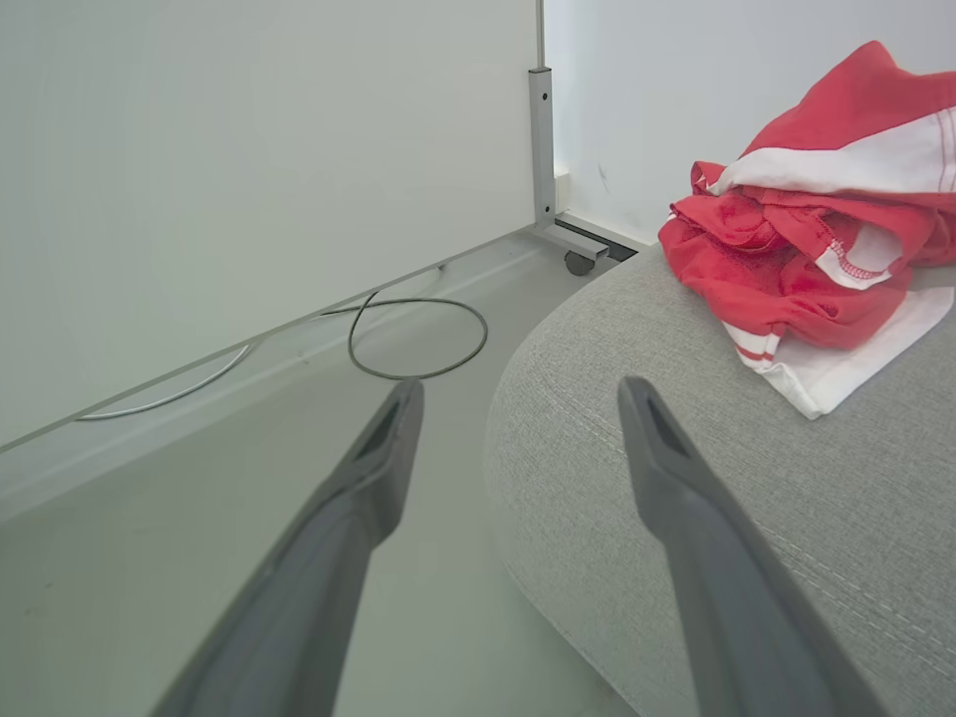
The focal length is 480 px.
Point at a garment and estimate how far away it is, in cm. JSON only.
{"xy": [853, 200], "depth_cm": 26.8}
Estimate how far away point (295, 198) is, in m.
0.713
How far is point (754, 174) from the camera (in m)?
0.319
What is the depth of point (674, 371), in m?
0.286
